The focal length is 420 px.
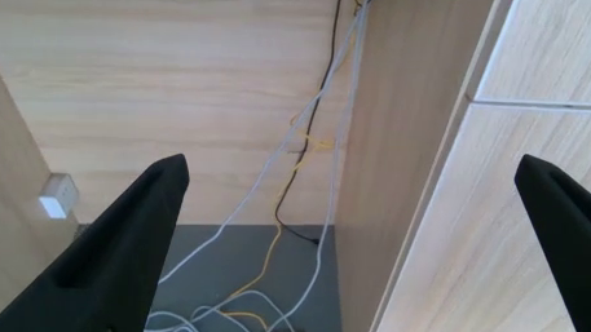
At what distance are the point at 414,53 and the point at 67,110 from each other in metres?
0.790

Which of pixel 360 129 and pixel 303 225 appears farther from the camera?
pixel 303 225

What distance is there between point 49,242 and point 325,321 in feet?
2.299

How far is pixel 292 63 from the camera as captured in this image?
2.993ft

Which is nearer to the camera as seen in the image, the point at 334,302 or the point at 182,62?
the point at 182,62

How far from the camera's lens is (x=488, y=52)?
0.343m

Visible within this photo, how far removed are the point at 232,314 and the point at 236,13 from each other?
69.6 centimetres

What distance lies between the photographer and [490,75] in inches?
13.99

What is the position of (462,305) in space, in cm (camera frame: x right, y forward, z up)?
(25.0, 63.3, -21.0)

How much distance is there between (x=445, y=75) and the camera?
42.9 cm

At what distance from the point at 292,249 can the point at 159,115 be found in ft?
1.609

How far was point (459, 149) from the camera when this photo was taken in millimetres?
413

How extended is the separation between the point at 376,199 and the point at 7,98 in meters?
0.795

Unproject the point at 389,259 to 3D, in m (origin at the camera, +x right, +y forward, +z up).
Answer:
(0.136, 0.615, -0.135)

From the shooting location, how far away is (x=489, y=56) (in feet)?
1.124

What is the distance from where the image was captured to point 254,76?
93.6 cm

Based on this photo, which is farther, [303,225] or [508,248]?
[303,225]

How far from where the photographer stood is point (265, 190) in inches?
45.85

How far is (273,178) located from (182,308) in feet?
1.278

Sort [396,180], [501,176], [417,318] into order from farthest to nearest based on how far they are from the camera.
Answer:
[417,318], [396,180], [501,176]

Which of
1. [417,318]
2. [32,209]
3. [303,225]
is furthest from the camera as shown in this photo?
[303,225]

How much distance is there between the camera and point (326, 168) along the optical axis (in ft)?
3.629

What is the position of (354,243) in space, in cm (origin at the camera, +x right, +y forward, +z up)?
(12.6, 90.4, -16.5)
